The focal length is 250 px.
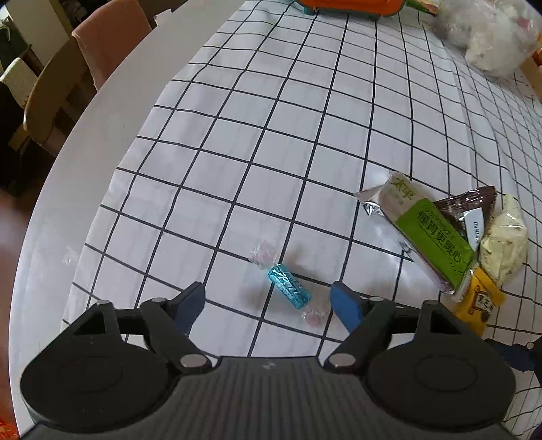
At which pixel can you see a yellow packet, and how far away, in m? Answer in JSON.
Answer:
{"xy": [478, 304], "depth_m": 0.147}

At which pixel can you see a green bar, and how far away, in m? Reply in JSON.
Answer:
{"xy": [430, 237], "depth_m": 0.167}

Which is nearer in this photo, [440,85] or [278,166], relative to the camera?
[278,166]

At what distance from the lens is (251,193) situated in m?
0.20

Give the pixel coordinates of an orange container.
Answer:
(352, 6)

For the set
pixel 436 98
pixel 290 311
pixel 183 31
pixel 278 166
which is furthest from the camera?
pixel 183 31

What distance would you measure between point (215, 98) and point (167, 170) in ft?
0.29

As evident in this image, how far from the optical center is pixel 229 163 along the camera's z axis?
20.3 cm

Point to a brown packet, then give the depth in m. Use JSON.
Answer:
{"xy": [471, 210], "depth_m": 0.162}

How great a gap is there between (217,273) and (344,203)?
4.38 inches

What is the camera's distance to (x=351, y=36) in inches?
10.39

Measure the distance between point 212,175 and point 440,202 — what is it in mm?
198

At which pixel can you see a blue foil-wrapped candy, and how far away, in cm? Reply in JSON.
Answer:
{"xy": [289, 286], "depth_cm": 16.9}

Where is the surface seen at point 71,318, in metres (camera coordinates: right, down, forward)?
(-0.175, 0.082, 0.164)

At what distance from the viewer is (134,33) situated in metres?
0.34

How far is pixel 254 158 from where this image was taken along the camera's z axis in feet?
0.67

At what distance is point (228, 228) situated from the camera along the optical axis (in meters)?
0.19

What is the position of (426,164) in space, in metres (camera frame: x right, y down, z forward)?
(0.154, -0.060, 0.207)

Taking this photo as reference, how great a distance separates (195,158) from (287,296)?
5.26 inches

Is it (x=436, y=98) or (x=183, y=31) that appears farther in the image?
(x=183, y=31)

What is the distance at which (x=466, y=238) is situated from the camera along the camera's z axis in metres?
0.17

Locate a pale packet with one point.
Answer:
(504, 240)

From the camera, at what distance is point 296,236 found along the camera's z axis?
18.7 cm
